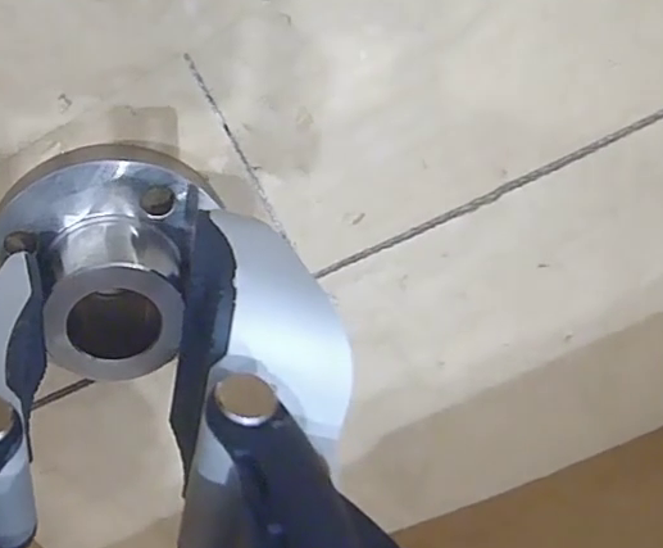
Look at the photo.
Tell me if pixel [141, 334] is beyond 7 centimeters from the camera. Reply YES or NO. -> YES
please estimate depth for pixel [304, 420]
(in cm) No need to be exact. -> 10 centimeters
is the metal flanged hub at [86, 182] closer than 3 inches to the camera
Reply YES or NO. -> NO
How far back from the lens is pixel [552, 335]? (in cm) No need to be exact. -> 18 centimeters
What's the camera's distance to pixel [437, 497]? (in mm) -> 212 millimeters
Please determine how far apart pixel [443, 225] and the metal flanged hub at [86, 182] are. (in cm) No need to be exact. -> 8 centimeters
